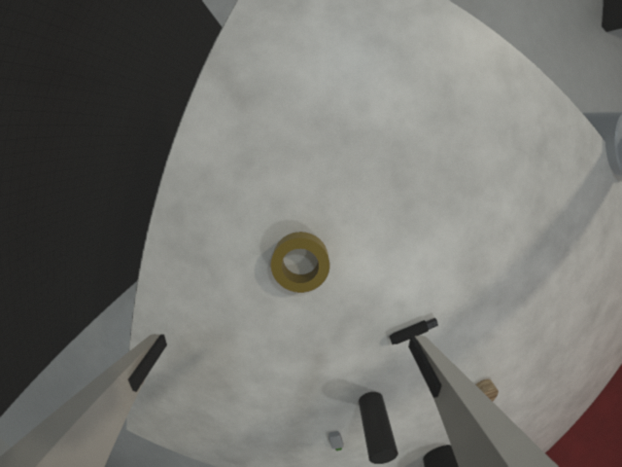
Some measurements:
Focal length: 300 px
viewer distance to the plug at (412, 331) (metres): 0.28
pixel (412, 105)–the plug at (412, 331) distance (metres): 0.22
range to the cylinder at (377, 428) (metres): 0.26
